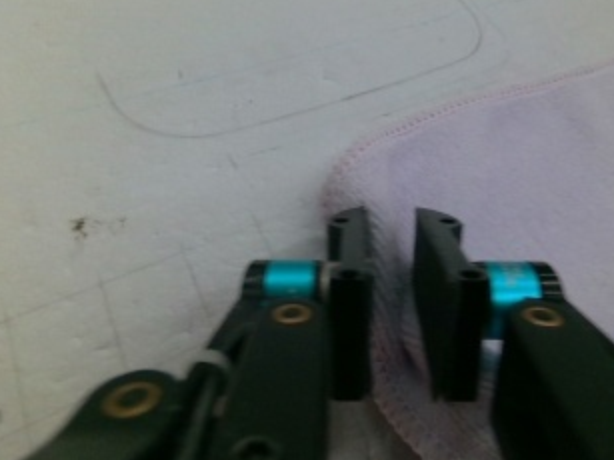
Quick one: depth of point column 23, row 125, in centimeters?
Maybe 13 cm.
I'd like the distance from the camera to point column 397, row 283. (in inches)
The depth is 4 in.
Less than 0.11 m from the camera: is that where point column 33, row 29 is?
nope
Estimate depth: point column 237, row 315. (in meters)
About 0.08 m.
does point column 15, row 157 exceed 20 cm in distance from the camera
nope
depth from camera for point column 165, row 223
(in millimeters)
Estimated at 117 mm.
